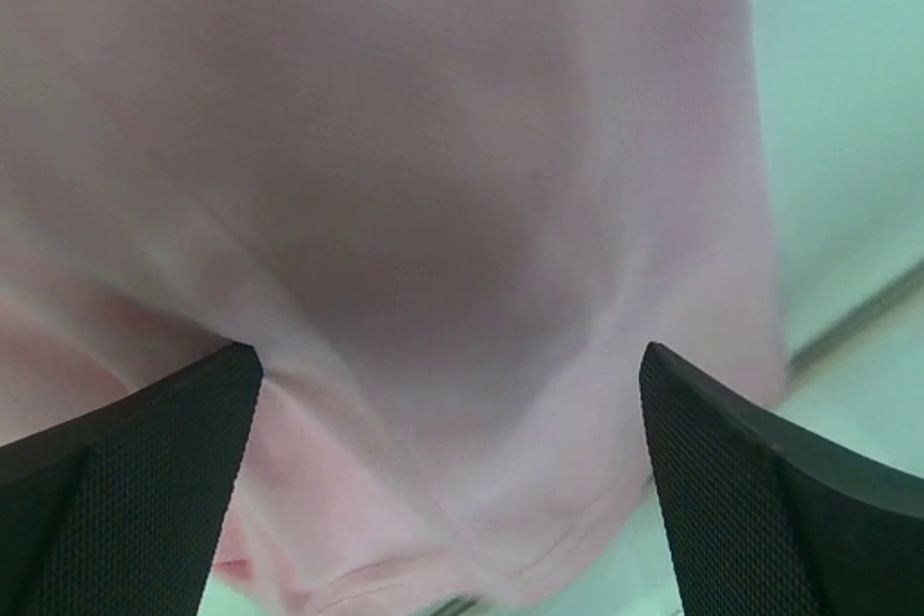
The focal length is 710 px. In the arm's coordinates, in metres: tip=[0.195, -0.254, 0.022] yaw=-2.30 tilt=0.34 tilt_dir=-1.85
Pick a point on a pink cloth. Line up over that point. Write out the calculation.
Pink cloth: pixel (383, 111)
Where the gripper would land: (436, 329)
Offset right in the picture ≈ -0.007 m
Offset up in the picture ≈ 0.053 m
Picture right, in the arm's axes = (cos(yaw), sin(yaw)) = (cos(-2.30), sin(-2.30)) = (-0.666, -0.746)
Picture up, in the arm's axes = (-sin(yaw), cos(yaw)) = (0.746, -0.666)
Move = offset right × picture right + offset up × picture up = -0.007 × (-0.666, -0.746) + 0.053 × (0.746, -0.666) = (0.044, -0.030) m
New position = tip + move = (0.195, -0.254) + (0.044, -0.030) = (0.239, -0.284) m
Distance to move = √(0.044² + (-0.030)²) = 0.053 m
Already lined up (within 0.02 m)? 0.053 ≥ 0.02, so no
